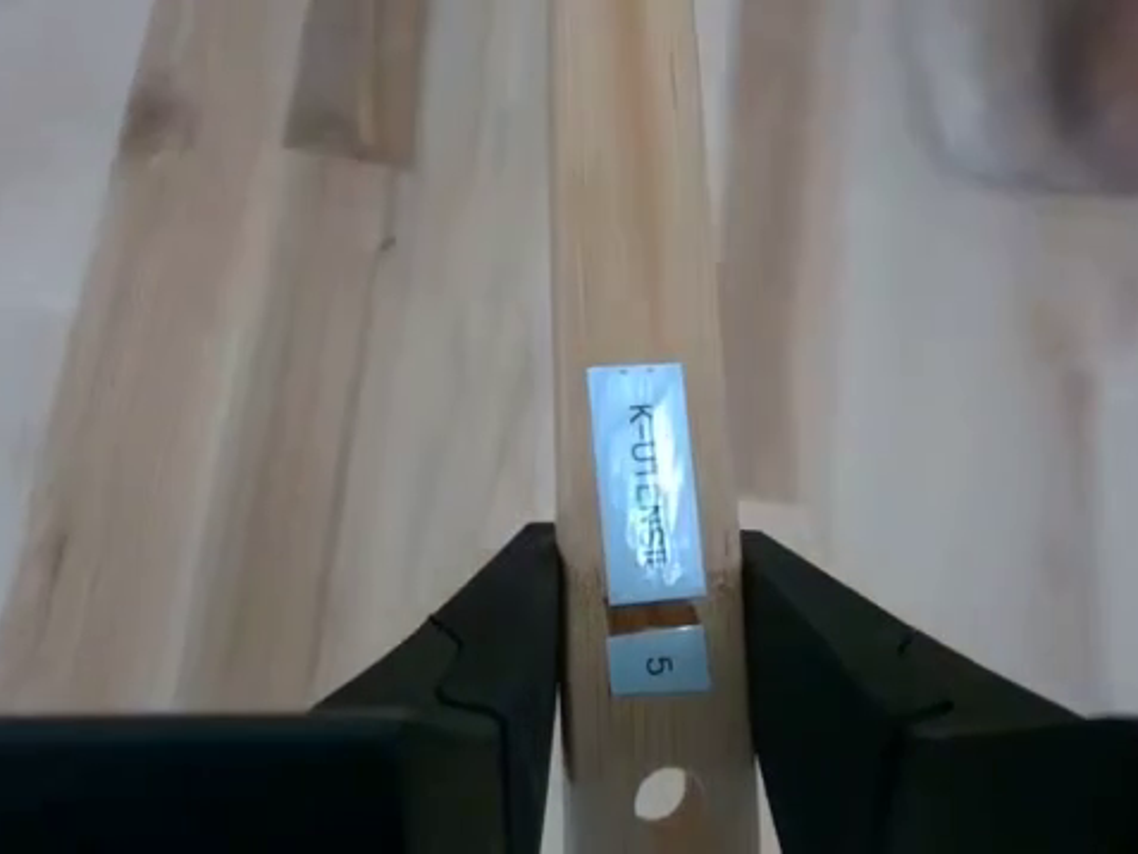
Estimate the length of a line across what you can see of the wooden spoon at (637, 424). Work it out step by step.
Actual size ~ 2.1 cm
Opposite edges: (557, 428), (726, 421)
Size in pixels = sqrt((726 - 557)**2 + (428 - 421)**2) = 169 px
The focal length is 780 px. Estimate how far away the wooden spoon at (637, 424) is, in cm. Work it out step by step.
Distance from the camera = focal length * actual size / size in pixels = 780 * 2.1 / 169 = 9.7 cm
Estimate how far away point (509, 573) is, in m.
0.088
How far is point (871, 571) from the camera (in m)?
0.226
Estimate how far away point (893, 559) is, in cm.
22.8
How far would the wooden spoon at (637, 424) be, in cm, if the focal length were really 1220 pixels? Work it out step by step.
Distance from the camera = focal length * actual size / size in pixels = 1220 * 2.1 / 169 = 15.2 cm
